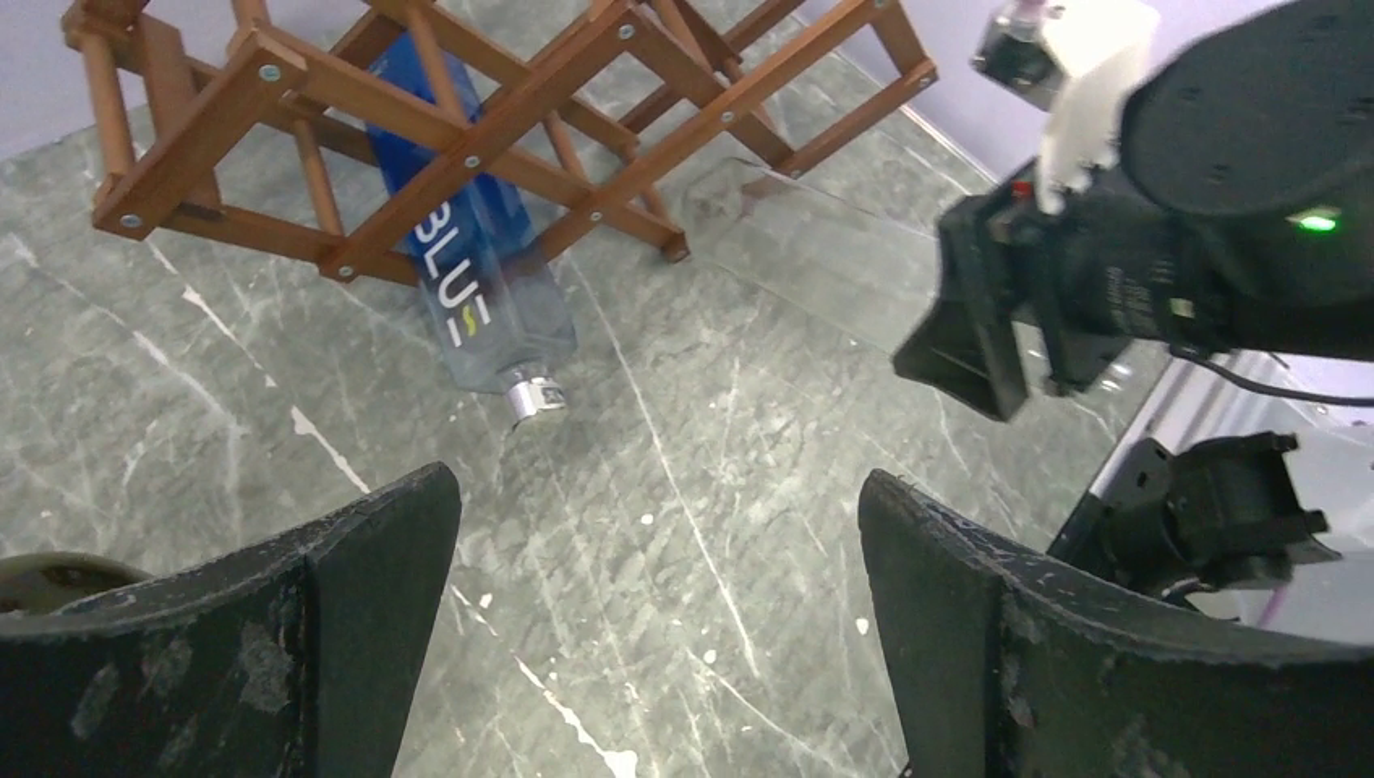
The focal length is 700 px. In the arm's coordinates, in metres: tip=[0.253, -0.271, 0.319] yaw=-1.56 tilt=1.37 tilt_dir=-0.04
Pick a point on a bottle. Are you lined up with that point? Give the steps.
Bottle: pixel (488, 287)
Spot straight below the gripper: (559, 651)
Error right in the image ≈ -0.062 m
Error up in the image ≈ 0.180 m
Image right, in the arm's axes = (cos(yaw), sin(yaw)) = (cos(-1.56), sin(-1.56)) = (0.011, -1.000)
Image up, in the arm's axes = (-sin(yaw), cos(yaw)) = (1.000, 0.011)
Move = error right × image right + error up × image up = -0.062 × (0.011, -1.000) + 0.180 × (1.000, 0.011) = (0.179, 0.064) m
Goal = tip + move = (0.253, -0.271) + (0.179, 0.064) = (0.432, -0.207) m
Length of the move = √(0.179² + 0.064²) = 0.190 m
Lined up (within 0.02 m)? 0.190 ≥ 0.02, so no
